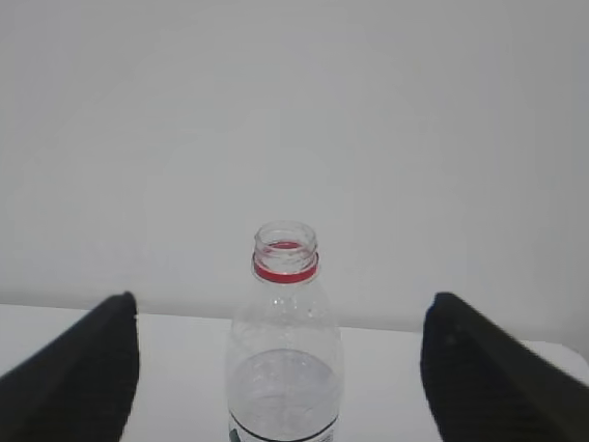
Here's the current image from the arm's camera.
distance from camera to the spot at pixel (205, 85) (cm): 42.4
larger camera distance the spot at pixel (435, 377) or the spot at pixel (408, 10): spot at pixel (408, 10)
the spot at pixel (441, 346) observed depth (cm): 10.6
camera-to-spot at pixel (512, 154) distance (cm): 43.3
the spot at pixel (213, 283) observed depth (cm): 52.6
